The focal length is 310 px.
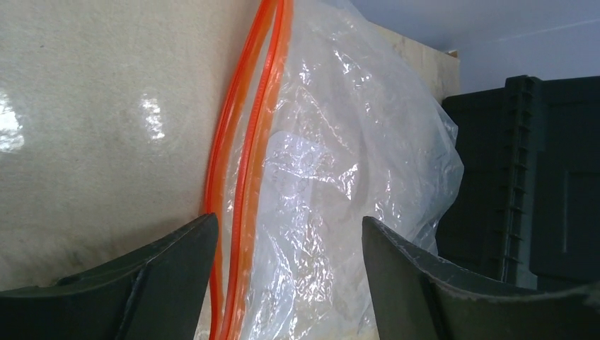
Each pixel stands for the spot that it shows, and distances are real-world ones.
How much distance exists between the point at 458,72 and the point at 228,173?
540 mm

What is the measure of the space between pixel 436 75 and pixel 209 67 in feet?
1.299

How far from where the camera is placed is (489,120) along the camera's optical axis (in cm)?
41.1

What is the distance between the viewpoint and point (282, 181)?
20.5cm

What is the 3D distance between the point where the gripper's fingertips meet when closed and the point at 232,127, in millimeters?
61

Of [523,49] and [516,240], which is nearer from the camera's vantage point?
[516,240]

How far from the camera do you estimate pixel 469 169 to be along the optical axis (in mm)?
391

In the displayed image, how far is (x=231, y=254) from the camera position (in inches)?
6.57

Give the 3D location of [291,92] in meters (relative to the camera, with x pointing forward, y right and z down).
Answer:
(0.208, -0.008, -0.054)

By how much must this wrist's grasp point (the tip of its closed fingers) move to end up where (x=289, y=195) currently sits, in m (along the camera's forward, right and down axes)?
(0.062, -0.003, -0.008)

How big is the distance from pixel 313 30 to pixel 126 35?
0.129m

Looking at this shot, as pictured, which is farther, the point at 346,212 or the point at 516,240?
the point at 516,240

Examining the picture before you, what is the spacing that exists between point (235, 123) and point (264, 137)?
2.1cm

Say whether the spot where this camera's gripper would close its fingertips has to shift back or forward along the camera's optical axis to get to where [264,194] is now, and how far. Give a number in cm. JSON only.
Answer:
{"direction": "forward", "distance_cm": 4.3}

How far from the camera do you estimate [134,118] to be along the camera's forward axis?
0.137 m

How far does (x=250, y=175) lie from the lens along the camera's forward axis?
6.80 inches

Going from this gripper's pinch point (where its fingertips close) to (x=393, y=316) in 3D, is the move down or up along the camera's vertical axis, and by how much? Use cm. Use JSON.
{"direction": "down", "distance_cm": 2.2}

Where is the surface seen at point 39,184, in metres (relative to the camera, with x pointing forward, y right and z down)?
(0.113, -0.099, 0.005)

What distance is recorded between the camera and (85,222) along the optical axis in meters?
0.124

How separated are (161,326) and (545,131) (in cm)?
44.3

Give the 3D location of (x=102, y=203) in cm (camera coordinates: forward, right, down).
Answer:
(12.8, -8.6, 1.4)

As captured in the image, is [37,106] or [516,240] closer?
[37,106]

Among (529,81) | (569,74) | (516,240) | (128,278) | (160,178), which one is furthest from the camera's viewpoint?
(569,74)

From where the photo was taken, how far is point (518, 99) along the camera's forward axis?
38.9 cm

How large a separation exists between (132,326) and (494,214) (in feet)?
1.189

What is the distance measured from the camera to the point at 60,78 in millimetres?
117

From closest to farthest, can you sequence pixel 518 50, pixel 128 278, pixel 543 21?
pixel 128 278 < pixel 543 21 < pixel 518 50
